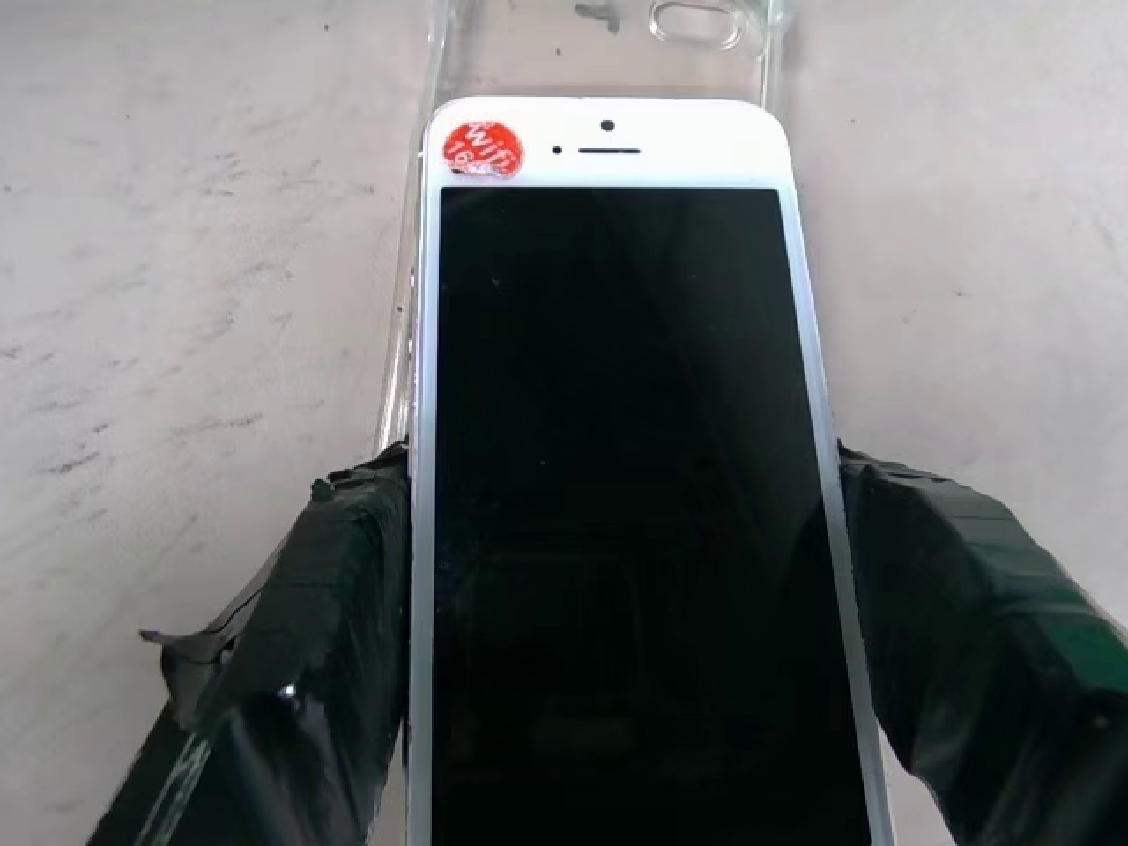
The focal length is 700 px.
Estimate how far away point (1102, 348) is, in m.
0.121
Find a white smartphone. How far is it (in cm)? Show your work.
Pixel: (707, 591)
Edges: (413, 471), (836, 471)
Apparent span = 836 − 413 = 423 px
True span ≈ 5.5 cm
Depth = focal length × true span ÷ apparent span = 700 × 5.5 ÷ 423 = 9.1 cm
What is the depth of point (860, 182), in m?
0.123
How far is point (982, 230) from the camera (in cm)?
12.3
